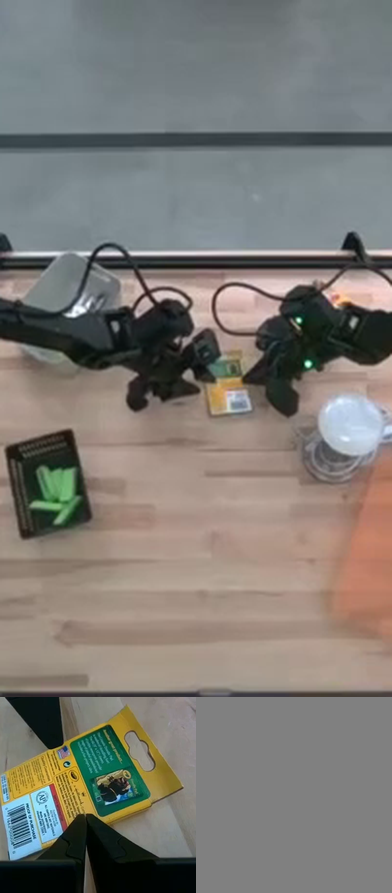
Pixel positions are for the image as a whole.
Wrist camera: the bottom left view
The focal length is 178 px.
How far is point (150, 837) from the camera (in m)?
0.101
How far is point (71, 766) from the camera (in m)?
0.126
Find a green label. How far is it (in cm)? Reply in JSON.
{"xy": [97, 765], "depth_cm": 12.0}
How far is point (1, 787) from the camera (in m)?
0.137
